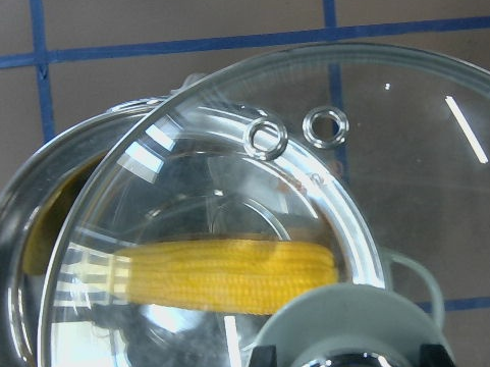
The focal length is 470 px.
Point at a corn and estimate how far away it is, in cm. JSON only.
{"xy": [220, 275], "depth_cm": 25.9}
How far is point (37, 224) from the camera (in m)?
0.318
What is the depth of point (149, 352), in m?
0.234
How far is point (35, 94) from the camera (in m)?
0.391
